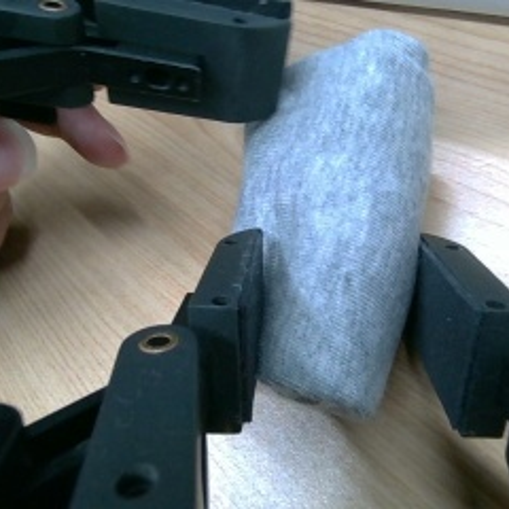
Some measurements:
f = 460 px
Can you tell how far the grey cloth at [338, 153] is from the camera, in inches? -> 3.5 in
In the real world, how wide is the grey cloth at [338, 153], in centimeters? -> 3.8 cm
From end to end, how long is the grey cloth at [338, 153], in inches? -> 2.8 in
